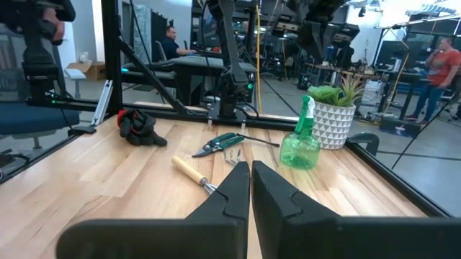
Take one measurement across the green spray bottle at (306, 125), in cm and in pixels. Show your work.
Actual size ~ 15.5 cm
Endpoints: (295, 168), (313, 99)
Apparent size = sqrt((313 - 295)**2 + (168 - 99)**2) = 71 px
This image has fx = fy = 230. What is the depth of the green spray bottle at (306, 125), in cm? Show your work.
Depth = focal length * actual size / apparent size = 230 * 15.5 / 71 = 50.2 cm
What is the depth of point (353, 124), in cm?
411.7
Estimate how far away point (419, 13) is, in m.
4.374
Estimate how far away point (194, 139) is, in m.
0.627
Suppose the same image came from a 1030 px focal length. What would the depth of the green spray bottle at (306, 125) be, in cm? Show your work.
Depth = focal length * actual size / apparent size = 1030 * 15.5 / 71 = 224.9 cm
